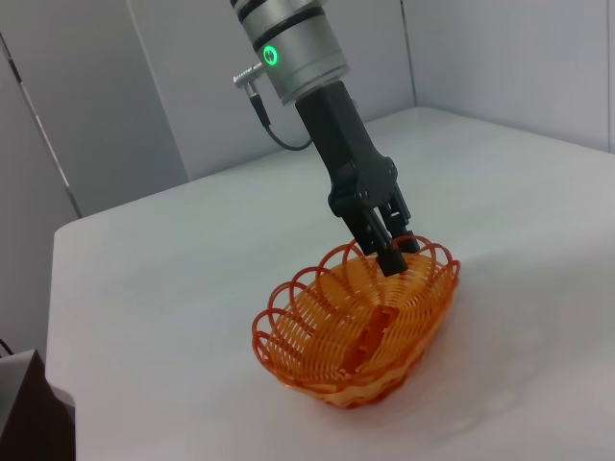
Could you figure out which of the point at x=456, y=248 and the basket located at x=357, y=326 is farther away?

the point at x=456, y=248

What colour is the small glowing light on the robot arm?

The light is green.

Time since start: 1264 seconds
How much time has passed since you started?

1264 seconds.

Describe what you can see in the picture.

A robot arm with a black gripper is holding or touching the rim of an orange woven basket above a white table.

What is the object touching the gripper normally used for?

It is a basket, normally used for holding or serving things such as fruit or bread.

